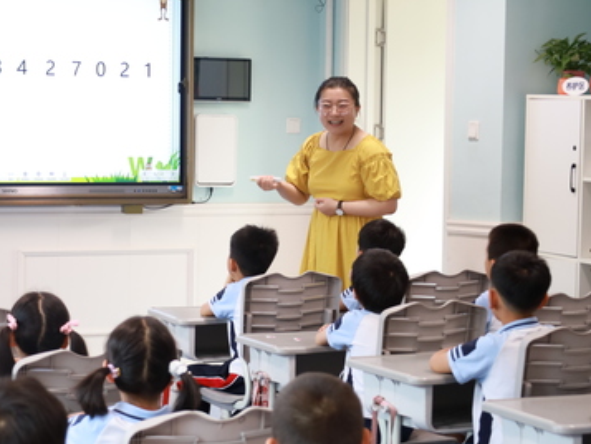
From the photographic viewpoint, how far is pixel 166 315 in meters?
4.96

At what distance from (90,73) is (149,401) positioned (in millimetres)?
4849

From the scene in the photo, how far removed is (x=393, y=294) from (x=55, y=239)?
3672mm

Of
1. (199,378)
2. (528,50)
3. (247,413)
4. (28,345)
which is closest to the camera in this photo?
(247,413)

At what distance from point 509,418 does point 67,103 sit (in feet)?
15.7

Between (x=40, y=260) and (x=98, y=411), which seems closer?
(x=98, y=411)

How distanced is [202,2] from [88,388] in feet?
17.9

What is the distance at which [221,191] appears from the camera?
314 inches

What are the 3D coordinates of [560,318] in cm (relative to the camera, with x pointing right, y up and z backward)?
(93, -34, -431)

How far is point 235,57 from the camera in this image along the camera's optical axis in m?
7.99

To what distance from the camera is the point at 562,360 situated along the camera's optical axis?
3.57 m

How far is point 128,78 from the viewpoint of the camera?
7.50m

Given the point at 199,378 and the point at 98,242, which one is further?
the point at 98,242

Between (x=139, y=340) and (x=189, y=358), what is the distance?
2.14 metres

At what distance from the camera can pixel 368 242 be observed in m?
5.08

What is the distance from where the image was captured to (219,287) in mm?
7903

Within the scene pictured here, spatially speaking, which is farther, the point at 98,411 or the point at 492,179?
the point at 492,179

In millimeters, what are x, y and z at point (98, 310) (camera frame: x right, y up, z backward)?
(-1267, -571, -7584)

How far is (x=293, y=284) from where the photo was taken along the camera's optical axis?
477 cm

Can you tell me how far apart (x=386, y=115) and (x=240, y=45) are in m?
1.10

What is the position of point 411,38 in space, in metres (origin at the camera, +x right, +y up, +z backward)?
(0.79, 1.25, -8.24)

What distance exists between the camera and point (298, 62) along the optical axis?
26.9 feet

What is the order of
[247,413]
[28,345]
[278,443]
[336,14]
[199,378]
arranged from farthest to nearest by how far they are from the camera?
[336,14] → [199,378] → [28,345] → [247,413] → [278,443]
